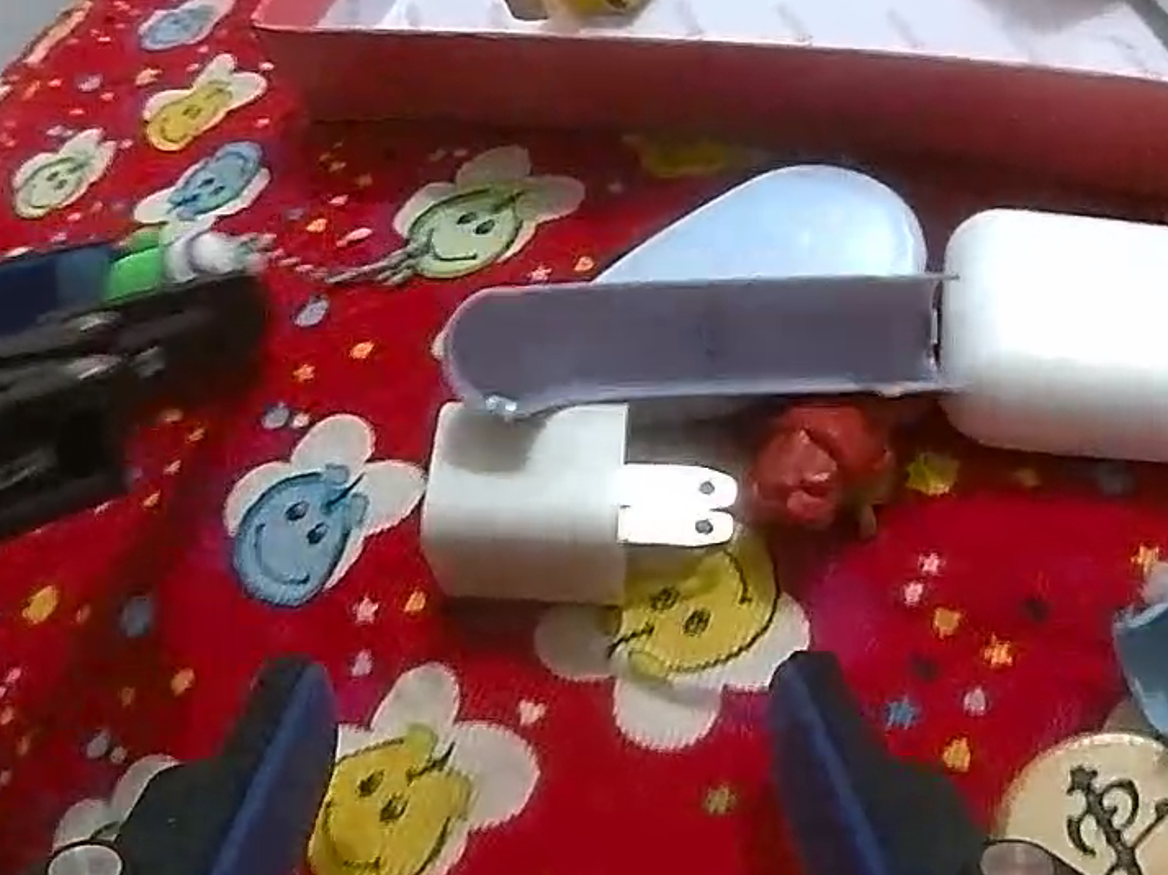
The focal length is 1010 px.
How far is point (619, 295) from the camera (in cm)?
14.8
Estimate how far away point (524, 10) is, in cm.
22.5
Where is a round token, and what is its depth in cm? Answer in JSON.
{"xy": [1109, 815], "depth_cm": 10.7}
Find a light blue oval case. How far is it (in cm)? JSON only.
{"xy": [782, 234], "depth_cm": 16.8}
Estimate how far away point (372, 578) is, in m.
0.17
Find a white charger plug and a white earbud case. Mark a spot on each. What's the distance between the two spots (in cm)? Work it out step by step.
White charger plug: at (537, 496), depth ≈ 14.2 cm
White earbud case: at (1101, 332), depth ≈ 13.6 cm
Gap in the image plane ≈ 8.8 cm
Depth gap = 14.2 − 13.6 = 0.6 cm
Total distance = √(gap in the image plane² + depth gap²) = √(8.8² + 0.6²) = 8.8 cm
